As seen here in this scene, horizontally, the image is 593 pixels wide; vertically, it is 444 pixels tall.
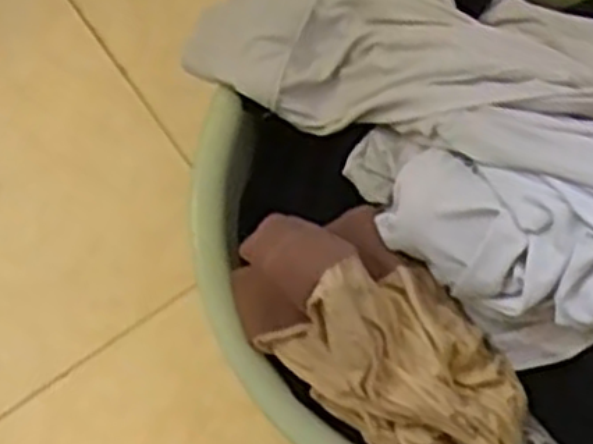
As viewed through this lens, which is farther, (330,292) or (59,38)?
(59,38)

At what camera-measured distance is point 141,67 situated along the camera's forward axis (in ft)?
2.123

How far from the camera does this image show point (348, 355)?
0.408 m

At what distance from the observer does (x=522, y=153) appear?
0.407 meters

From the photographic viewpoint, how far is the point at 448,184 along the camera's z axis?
0.427m

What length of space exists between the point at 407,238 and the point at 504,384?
85 millimetres

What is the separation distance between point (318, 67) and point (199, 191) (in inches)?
3.51

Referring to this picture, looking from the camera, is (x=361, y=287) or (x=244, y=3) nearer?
(x=361, y=287)

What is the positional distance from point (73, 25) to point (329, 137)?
0.242 metres

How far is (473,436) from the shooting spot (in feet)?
1.357

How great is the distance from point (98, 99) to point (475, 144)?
0.999 feet

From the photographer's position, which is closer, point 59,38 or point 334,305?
point 334,305

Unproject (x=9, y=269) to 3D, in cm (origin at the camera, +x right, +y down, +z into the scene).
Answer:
(-17.7, 2.9, 60.1)

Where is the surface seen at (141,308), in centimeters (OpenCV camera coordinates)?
(-9.5, 5.3, 59.8)

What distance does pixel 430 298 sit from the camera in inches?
17.64

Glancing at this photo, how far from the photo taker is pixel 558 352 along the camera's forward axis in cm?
42.3

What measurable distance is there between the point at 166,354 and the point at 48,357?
71 millimetres

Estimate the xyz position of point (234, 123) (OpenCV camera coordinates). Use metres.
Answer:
(-0.032, -0.051, 0.494)

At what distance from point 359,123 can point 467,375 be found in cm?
13.7

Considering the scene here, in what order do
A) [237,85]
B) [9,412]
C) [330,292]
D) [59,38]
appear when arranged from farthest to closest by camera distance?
[59,38]
[9,412]
[237,85]
[330,292]

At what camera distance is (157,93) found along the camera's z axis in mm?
643

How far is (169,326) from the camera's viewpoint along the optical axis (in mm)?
593

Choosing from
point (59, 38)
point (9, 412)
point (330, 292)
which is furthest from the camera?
point (59, 38)
